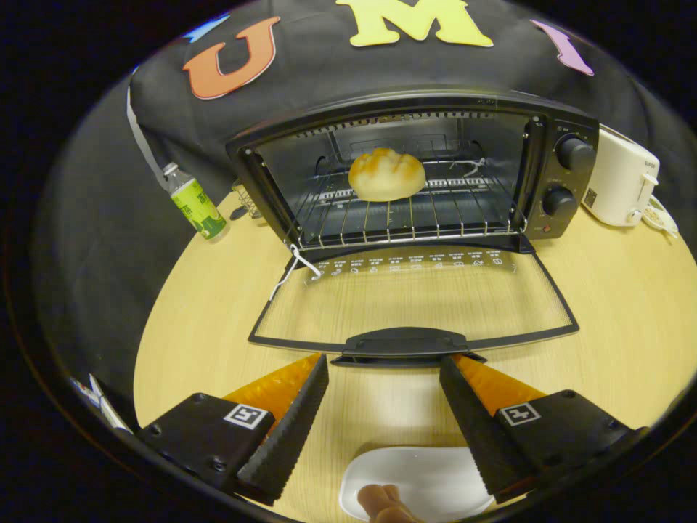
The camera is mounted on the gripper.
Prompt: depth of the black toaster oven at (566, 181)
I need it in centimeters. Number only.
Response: 13.3

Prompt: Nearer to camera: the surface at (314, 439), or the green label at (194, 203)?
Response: surface at (314, 439)

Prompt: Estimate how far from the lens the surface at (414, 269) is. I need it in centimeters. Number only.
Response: 25.7

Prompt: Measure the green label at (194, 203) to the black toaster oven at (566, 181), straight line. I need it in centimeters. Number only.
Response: 52.6

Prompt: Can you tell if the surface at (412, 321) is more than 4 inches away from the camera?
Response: yep

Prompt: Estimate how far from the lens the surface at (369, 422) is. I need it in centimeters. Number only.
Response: 15.6

